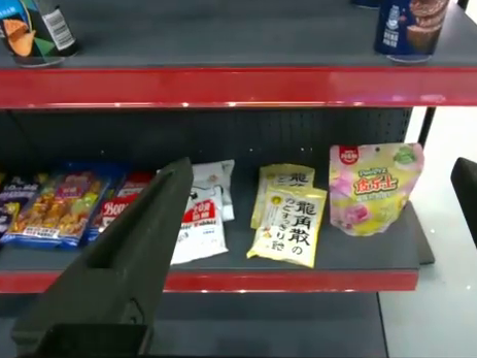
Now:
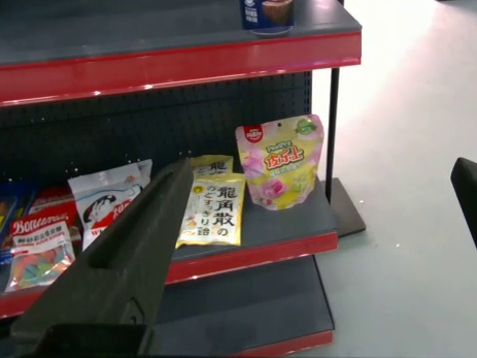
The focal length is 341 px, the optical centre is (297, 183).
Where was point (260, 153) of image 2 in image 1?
[351, 176]
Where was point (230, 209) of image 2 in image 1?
[307, 227]
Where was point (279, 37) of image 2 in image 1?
[418, 66]
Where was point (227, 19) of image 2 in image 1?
[358, 37]
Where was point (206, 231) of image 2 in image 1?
[280, 246]
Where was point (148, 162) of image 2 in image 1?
[231, 162]
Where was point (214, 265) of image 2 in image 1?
[283, 283]
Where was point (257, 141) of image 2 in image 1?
[350, 164]
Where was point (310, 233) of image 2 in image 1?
[388, 269]
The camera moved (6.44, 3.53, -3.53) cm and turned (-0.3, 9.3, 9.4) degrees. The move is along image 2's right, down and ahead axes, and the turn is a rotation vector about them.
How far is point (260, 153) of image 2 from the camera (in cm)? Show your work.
In image 1: (351, 176)
Lens distortion: small
Without the rotation = (351, 176) rotated by (0.3, -9.3, -9.4) degrees = (293, 170)
Disparity in x = 293 - 260 = 33 px
Pixels from centre = 293 - 297 = -4 px
Depth = (focal length * move right - pixels from centre * move ahead) / disparity = (341 * 6.44 - (-4) * (-3.53)) / 33 = (2196.04 - 14.12) / 33 = 2181.92 / 33 = 66.1 cm
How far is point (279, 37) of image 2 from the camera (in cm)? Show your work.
In image 1: (418, 66)
Lens distortion: small
Without the rotation = (418, 66) rotated by (0.3, -9.3, -9.4) degrees = (339, 55)
Disparity in x = 339 - 279 = 60 px
Pixels from centre = 339 - 297 = 42 px
Depth = (focal length * move right - pixels from centre * move ahead) / disparity = (341 * 6.44 - 42 * (-3.53)) / 60 = (2196.04 - (-148.26)) / 60 = 2344.3 / 60 = 39.1 cm
